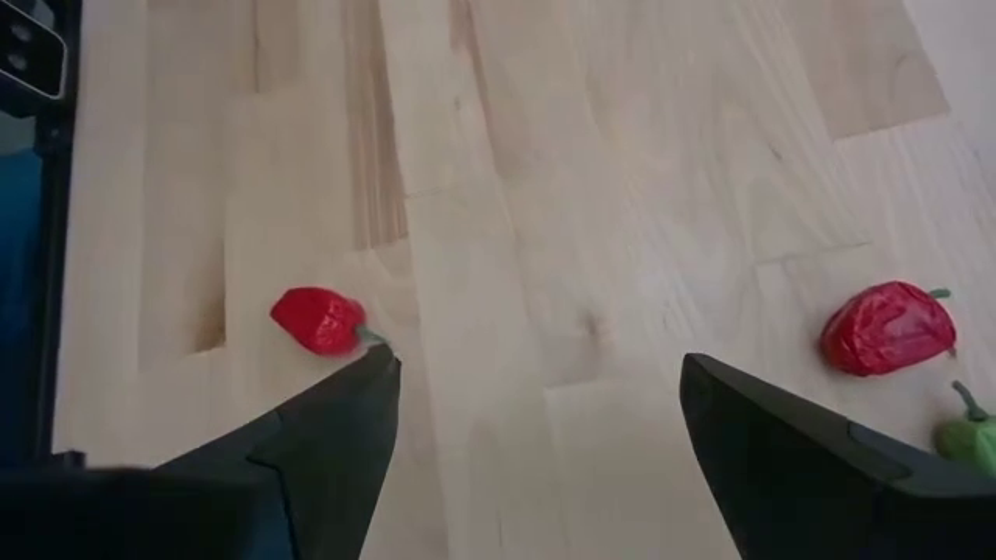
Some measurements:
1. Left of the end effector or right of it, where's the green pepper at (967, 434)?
right
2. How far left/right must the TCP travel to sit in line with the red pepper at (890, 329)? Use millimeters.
122 mm right
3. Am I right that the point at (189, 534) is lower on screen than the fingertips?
yes
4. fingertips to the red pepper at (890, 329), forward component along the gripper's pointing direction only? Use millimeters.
about 58 mm
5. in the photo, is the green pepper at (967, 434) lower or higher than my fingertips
lower
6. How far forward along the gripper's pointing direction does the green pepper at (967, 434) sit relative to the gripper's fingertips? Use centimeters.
about 4.4 cm
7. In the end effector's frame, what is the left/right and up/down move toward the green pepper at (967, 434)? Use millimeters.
146 mm right, then 51 mm down
